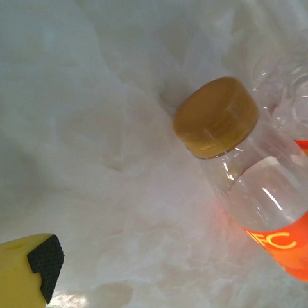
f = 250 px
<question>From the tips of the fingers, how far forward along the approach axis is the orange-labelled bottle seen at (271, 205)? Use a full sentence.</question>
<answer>The orange-labelled bottle seen at (271, 205) lies ahead of the gripper tips, along the gripper axis, by 1.5 inches.</answer>
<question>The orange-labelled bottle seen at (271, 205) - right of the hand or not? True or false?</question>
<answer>true</answer>
